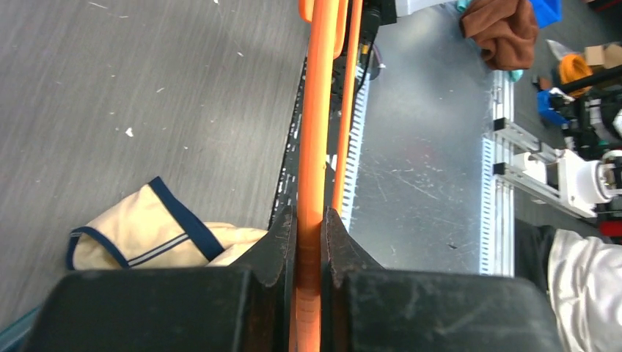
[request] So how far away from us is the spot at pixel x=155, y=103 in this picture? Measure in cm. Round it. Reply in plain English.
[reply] The camera depth at the spot at pixel x=155, y=103 is 38 cm.
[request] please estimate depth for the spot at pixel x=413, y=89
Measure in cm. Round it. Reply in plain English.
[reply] The estimated depth of the spot at pixel x=413, y=89 from the camera is 62 cm.
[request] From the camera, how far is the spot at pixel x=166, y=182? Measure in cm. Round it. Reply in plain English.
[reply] By my estimate, the spot at pixel x=166, y=182 is 37 cm from the camera.
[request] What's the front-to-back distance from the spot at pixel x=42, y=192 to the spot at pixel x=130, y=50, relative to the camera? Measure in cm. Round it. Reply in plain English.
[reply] From the camera, the spot at pixel x=130, y=50 is more distant than the spot at pixel x=42, y=192 by 6 cm.
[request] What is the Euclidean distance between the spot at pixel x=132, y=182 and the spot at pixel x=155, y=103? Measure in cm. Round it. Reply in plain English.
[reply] The spot at pixel x=132, y=182 and the spot at pixel x=155, y=103 are 10 cm apart.
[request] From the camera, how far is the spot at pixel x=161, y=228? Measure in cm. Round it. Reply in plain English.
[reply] The spot at pixel x=161, y=228 sits 34 cm from the camera.
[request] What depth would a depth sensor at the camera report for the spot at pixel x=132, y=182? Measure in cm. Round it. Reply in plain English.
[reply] The photo places the spot at pixel x=132, y=182 at a depth of 36 cm.
